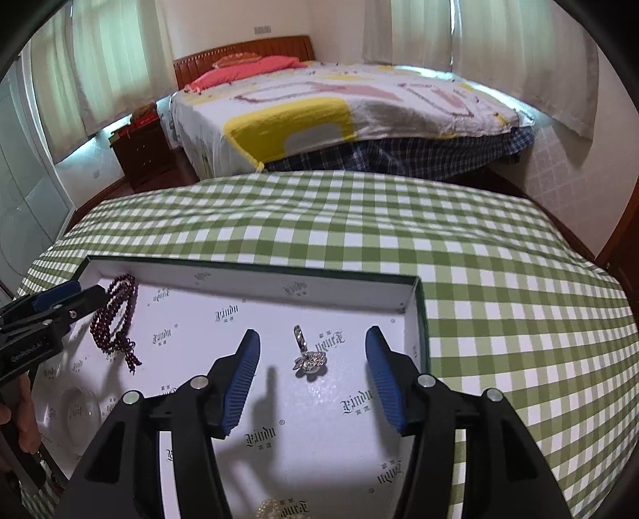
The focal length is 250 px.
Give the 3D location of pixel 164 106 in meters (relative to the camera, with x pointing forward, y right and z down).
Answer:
(1.451, -1.262, -1.446)

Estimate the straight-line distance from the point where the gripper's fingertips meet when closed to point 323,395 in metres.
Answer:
0.034

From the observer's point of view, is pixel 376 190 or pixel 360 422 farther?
pixel 376 190

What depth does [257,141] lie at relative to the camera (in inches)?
12.71

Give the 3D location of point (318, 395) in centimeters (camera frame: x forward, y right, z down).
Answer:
(13.0, 0.4, 7.1)

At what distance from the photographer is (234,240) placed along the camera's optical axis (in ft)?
0.688

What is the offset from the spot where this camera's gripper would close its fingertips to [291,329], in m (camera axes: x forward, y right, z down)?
(0.030, -0.014, 0.000)

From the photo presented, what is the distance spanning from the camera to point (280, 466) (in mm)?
104

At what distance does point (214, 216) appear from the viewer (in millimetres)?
242

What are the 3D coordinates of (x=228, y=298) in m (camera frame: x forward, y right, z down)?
(0.179, -0.063, 0.018)

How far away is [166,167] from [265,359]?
2.126 meters

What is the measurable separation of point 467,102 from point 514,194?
2.555ft

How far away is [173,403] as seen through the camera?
6.1 cm

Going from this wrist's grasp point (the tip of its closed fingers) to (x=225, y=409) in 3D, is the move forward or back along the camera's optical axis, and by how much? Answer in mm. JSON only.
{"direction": "back", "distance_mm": 66}

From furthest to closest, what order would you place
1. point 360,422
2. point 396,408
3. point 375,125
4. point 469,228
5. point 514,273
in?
point 375,125 → point 469,228 → point 514,273 → point 360,422 → point 396,408

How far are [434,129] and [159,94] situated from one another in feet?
7.131

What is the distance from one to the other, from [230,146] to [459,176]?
0.756 meters

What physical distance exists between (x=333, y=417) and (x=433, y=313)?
0.320 ft

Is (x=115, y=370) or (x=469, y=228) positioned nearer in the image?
(x=115, y=370)

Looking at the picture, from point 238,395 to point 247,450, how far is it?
0.222 feet

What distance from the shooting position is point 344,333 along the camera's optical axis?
154 mm

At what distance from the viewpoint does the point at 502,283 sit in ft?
0.527

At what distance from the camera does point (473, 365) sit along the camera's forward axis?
0.421ft

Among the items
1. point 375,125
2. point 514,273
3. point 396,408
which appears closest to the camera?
point 396,408

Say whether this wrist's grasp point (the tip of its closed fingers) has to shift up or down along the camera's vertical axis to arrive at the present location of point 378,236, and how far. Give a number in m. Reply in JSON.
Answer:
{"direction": "up", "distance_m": 0.068}

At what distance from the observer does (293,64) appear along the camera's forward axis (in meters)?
1.423

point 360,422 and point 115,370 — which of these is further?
point 115,370
